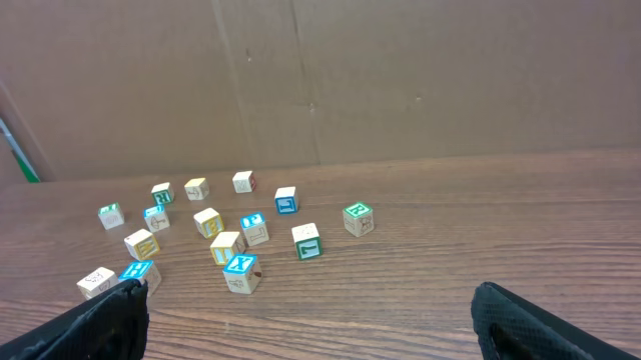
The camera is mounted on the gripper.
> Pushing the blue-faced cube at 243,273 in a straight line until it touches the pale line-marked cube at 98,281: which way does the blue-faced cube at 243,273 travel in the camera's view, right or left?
Left.
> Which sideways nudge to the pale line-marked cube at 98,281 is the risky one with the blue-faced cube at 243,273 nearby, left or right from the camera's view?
Right.
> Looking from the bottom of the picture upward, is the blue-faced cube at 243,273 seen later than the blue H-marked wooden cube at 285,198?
No.
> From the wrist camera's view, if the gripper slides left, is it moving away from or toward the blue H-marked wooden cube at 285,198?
Toward.
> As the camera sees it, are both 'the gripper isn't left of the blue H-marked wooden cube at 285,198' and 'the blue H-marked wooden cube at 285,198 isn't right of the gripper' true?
Yes.
